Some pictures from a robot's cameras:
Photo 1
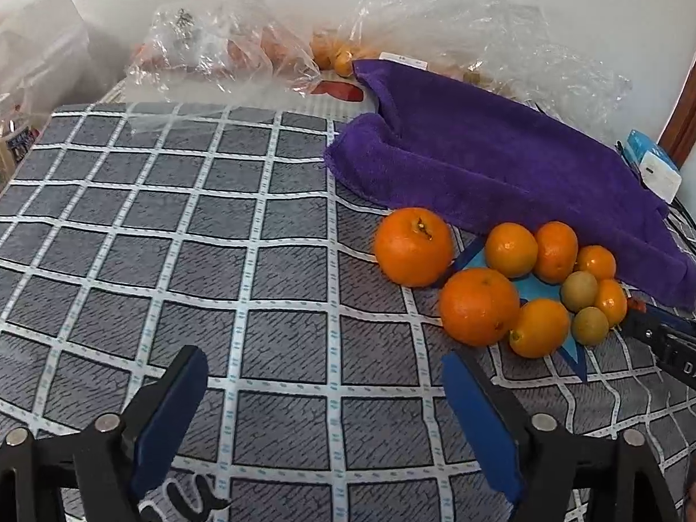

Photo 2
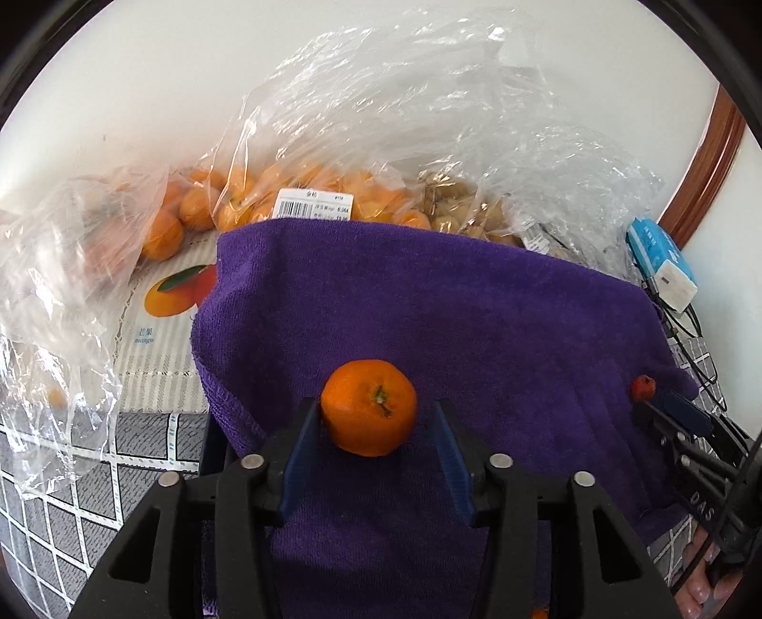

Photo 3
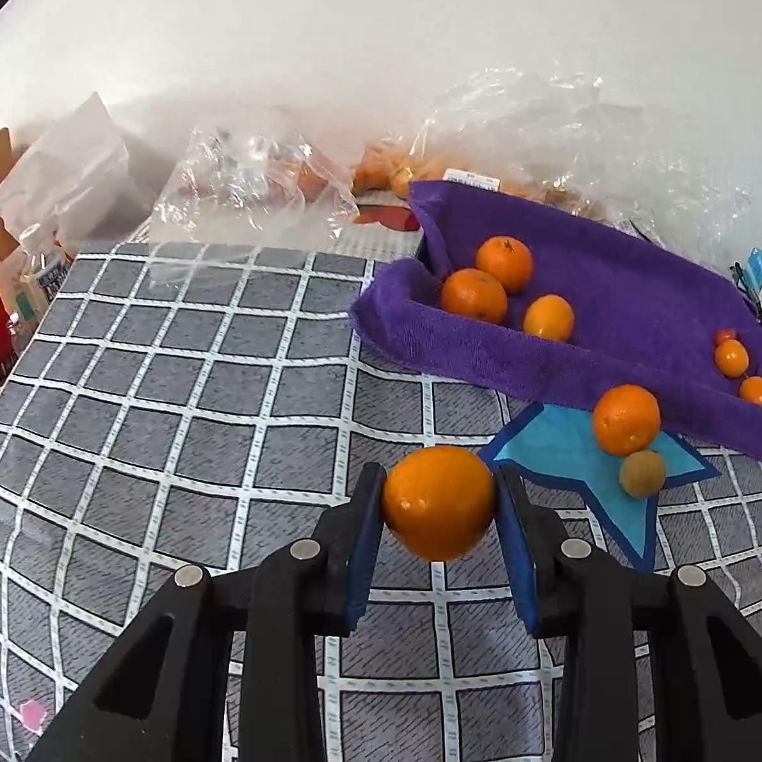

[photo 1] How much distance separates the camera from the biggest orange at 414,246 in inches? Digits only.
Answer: 6.5
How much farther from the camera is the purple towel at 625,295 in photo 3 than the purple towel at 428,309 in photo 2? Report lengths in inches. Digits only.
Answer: 5.5
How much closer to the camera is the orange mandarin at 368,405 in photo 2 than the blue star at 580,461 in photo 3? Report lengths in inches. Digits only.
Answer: 3.7
